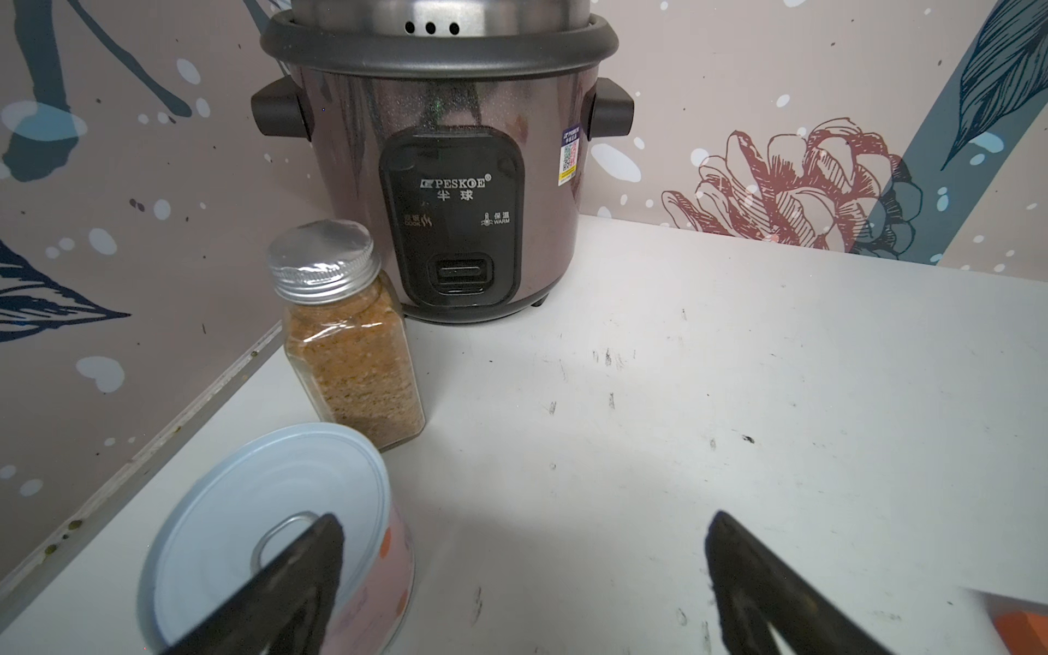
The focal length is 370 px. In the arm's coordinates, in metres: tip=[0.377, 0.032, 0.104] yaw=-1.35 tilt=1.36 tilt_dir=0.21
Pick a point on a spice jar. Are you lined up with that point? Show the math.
Spice jar: pixel (351, 351)
Where the gripper would land, going straight down: (512, 634)
Error right in the picture ≈ -0.073 m
Error up in the picture ≈ 0.076 m
Picture right, in the arm's axes = (cos(yaw), sin(yaw)) = (cos(-1.35), sin(-1.35)) = (0.219, -0.976)
Picture up, in the arm's axes = (-sin(yaw), cos(yaw)) = (0.976, 0.219)
Move = error right × picture right + error up × picture up = -0.073 × (0.219, -0.976) + 0.076 × (0.976, 0.219) = (0.058, 0.088) m
Goal = tip + move = (0.377, 0.032) + (0.058, 0.088) = (0.435, 0.120) m
Length of the move = √(0.058² + 0.088²) = 0.105 m
Lined up (within 0.02 m)? 0.105 ≥ 0.02, so no
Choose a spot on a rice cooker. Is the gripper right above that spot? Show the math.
Rice cooker: pixel (448, 170)
Where the gripper would land, going straight down: (512, 634)
Error right in the picture ≈ -0.037 m
Error up in the picture ≈ 0.144 m
Picture right, in the arm's axes = (cos(yaw), sin(yaw)) = (cos(-1.35), sin(-1.35)) = (0.219, -0.976)
Picture up, in the arm's axes = (-sin(yaw), cos(yaw)) = (0.976, 0.219)
Move = error right × picture right + error up × picture up = -0.037 × (0.219, -0.976) + 0.144 × (0.976, 0.219) = (0.132, 0.068) m
Goal = tip + move = (0.377, 0.032) + (0.132, 0.068) = (0.509, 0.100) m
Length of the move = √(0.132² + 0.068²) = 0.148 m
Lined up (within 0.02 m)? 0.148 ≥ 0.02, so no
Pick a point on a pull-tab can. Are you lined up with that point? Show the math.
Pull-tab can: pixel (266, 511)
Where the gripper would land, going straight down: (512, 634)
Error right in the picture ≈ -0.087 m
Error up in the picture ≈ 0.019 m
Picture right, in the arm's axes = (cos(yaw), sin(yaw)) = (cos(-1.35), sin(-1.35)) = (0.219, -0.976)
Picture up, in the arm's axes = (-sin(yaw), cos(yaw)) = (0.976, 0.219)
Move = error right × picture right + error up × picture up = -0.087 × (0.219, -0.976) + 0.019 × (0.976, 0.219) = (-0.001, 0.089) m
Goal = tip + move = (0.377, 0.032) + (-0.001, 0.089) = (0.376, 0.121) m
Length of the move = √((-0.001)² + 0.089²) = 0.089 m
Lined up (within 0.02 m)? 0.089 ≥ 0.02, so no
